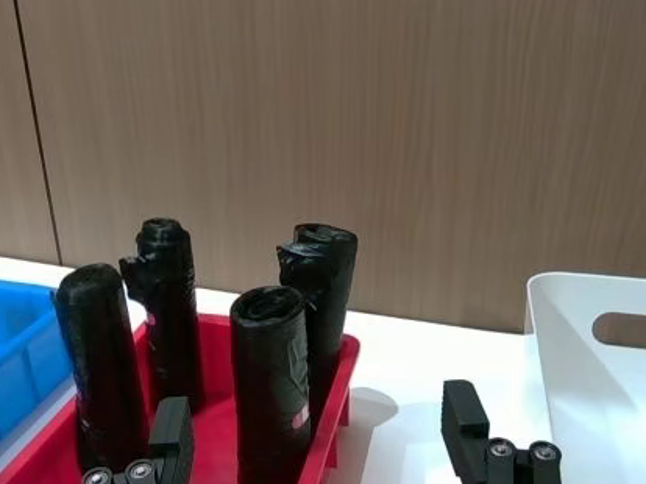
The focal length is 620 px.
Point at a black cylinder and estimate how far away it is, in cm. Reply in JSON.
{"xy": [266, 316], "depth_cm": 33.8}
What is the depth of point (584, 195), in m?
0.549
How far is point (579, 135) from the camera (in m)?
0.532
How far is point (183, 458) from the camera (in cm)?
14.7
